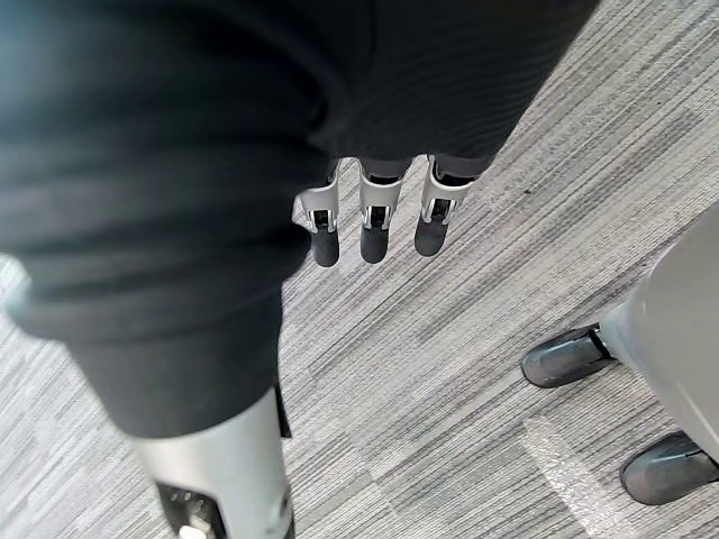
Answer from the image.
Pixel (x=407, y=255) appears at a camera distance of 0.638 meters.
The photo places pixel (x=39, y=478) at a depth of 1.081 meters.
Between pixel (x=673, y=253) and pixel (x=348, y=414), the more distant from the lens is pixel (x=348, y=414).
The range from the camera to pixel (x=436, y=140) is 0.085 meters.
